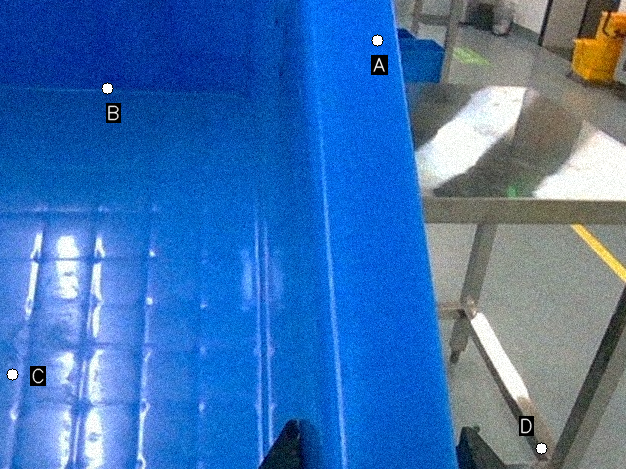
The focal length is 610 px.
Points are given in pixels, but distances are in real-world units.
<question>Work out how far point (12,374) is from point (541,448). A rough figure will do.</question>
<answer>About 48 in</answer>
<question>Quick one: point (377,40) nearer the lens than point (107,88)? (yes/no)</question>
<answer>Yes</answer>
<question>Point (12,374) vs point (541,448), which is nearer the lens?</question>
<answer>Point (12,374)</answer>
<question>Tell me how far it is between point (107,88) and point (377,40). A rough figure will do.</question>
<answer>About 8 in</answer>
